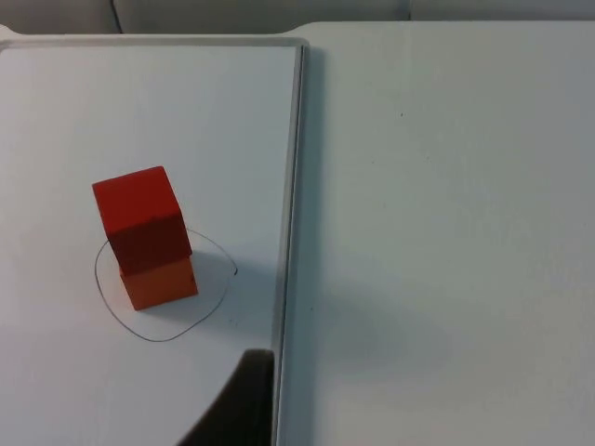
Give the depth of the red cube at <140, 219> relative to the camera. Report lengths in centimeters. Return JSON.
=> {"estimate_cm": 37.2}
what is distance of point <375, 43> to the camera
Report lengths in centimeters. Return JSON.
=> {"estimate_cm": 68.5}
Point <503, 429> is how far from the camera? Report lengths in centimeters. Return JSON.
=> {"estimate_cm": 37.8}
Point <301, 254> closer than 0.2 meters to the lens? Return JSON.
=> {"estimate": false}
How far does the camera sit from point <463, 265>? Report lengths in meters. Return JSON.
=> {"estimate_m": 0.467}
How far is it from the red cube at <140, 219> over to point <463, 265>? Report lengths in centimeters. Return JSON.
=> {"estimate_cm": 25.9}
